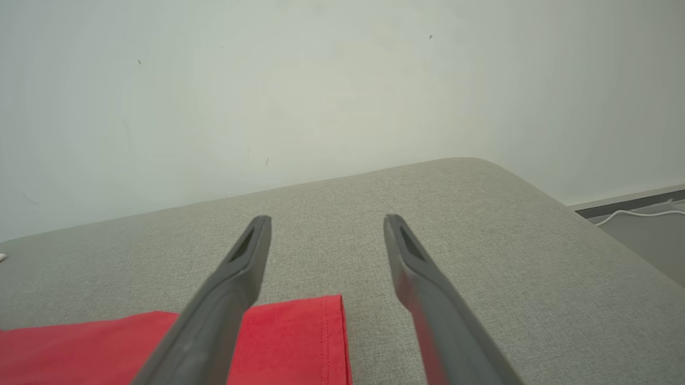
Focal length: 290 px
Question: Would the point at (375, 199) be farther from the viewpoint than the point at (86, 39)? Reply YES or NO.
Answer: NO

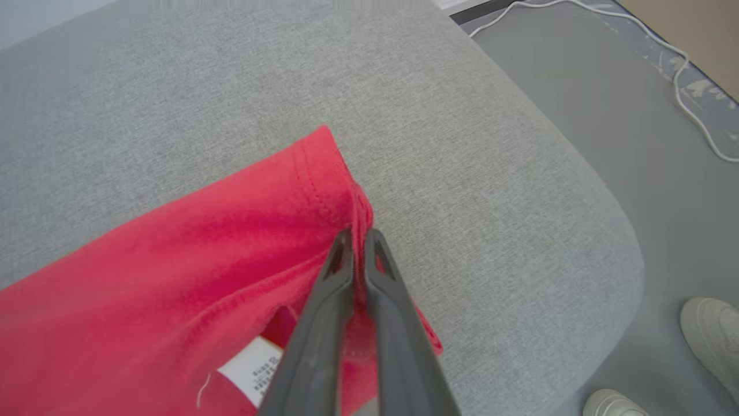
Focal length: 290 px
Question: Would the point at (432, 144) be farther from the viewpoint than the point at (499, 326)? Reply YES or NO.
Answer: YES

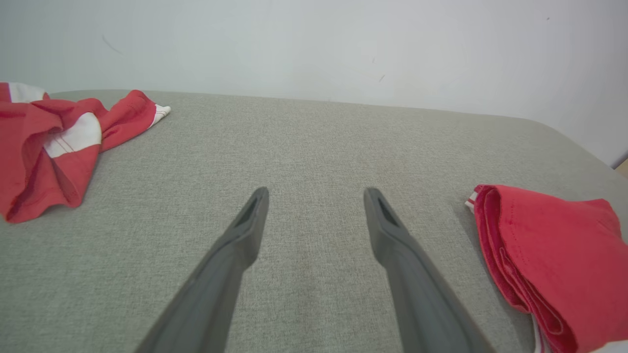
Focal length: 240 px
Question: Would the point at (483, 54) be farther from the viewpoint than the crumpled garment near (43, 147)? Reply YES or NO.
Answer: YES

